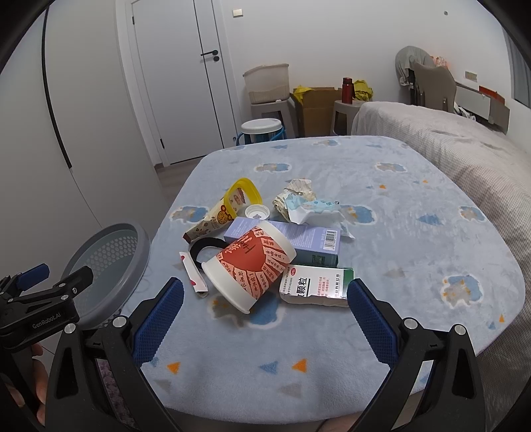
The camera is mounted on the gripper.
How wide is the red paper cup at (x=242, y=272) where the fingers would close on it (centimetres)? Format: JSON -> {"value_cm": 5.6}
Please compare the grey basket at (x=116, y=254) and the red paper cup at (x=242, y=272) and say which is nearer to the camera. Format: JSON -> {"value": "red paper cup"}
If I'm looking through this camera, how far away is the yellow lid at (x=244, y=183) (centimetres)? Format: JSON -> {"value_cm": 33.8}
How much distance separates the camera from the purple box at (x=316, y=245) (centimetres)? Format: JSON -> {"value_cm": 23.8}
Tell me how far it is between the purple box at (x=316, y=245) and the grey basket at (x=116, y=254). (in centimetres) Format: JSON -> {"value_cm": 46.9}
